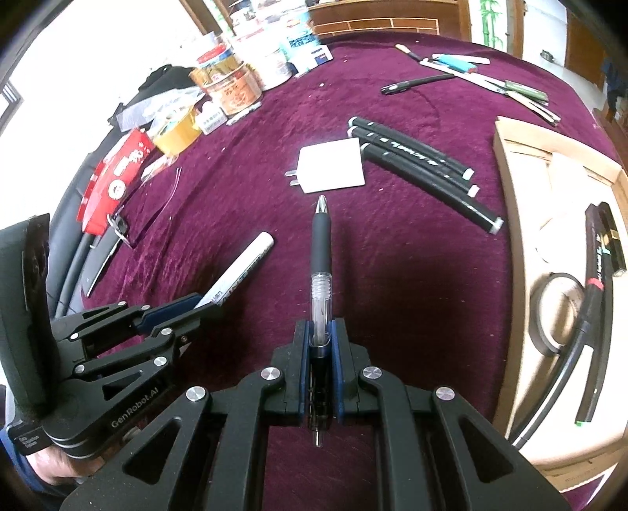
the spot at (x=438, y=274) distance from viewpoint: 159 millimetres
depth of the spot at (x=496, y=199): 163 millimetres
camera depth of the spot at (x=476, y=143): 190 millimetres
